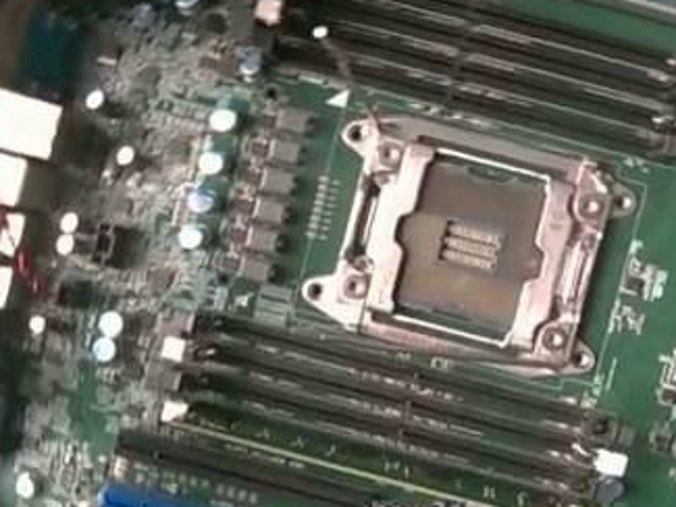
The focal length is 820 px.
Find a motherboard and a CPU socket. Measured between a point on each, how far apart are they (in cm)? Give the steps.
Motherboard: at (410, 235), depth ≈ 28.0 cm
CPU socket: at (475, 231), depth ≈ 28.1 cm
Difference across the image ≈ 2.2 cm
Depth difference = 28.1 − 28.0 = 0.1 cm
Distance = √(difference across the image² + depth difference²) = √(2.2² + 0.1²) = 2.2 cm
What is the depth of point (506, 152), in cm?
28.1
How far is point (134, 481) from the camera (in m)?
0.288
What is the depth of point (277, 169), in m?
0.281
